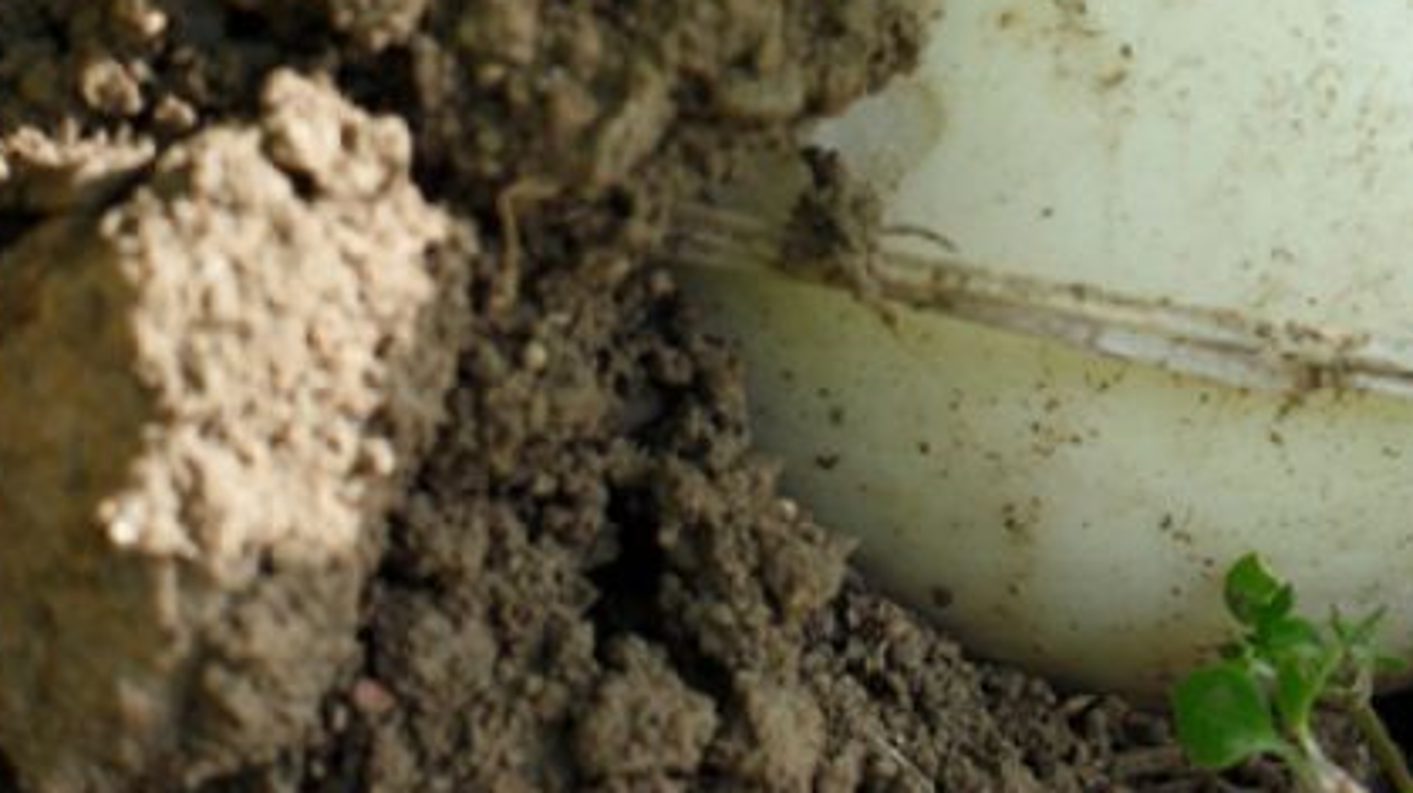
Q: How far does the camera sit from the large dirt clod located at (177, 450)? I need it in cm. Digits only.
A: 36.9
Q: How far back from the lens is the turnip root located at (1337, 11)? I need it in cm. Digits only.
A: 40.1
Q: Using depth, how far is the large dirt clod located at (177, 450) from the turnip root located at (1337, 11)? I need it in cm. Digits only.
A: 8.0
